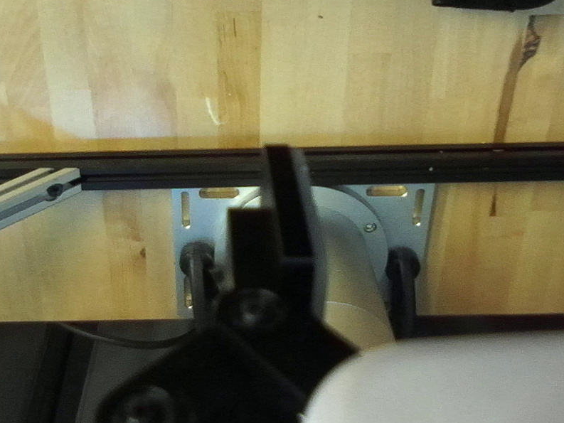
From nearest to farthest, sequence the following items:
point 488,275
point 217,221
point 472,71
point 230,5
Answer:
point 230,5
point 472,71
point 217,221
point 488,275

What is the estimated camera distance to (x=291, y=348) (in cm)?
10.0

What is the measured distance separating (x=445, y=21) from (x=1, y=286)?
1.241ft

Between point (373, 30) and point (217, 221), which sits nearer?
point (373, 30)

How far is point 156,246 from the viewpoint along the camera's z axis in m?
0.56

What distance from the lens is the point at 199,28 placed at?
0.47m

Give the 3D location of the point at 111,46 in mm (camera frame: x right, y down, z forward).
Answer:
(-111, -107, 472)

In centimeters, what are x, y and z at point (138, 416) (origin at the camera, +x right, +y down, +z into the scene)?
(-1.8, 2.6, 9.4)

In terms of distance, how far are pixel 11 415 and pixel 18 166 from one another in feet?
1.97

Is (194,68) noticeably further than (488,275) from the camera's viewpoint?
No

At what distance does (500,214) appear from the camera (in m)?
0.57

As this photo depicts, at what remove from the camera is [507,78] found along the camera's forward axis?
19.97 inches

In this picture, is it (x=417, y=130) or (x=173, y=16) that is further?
(x=417, y=130)

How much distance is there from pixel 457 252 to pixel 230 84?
8.64 inches

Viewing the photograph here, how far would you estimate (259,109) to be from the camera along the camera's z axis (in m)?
0.51

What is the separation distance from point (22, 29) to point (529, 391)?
44.8 cm

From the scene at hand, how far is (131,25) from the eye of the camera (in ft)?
1.53

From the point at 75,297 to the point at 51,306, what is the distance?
21 mm

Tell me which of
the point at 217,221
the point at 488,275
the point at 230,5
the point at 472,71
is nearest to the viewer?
the point at 230,5

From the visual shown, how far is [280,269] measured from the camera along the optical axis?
112 mm

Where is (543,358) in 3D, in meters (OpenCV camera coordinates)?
(0.027, 0.015, 0.082)

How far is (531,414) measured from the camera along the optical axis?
76 millimetres

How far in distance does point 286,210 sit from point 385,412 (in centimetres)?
5.1
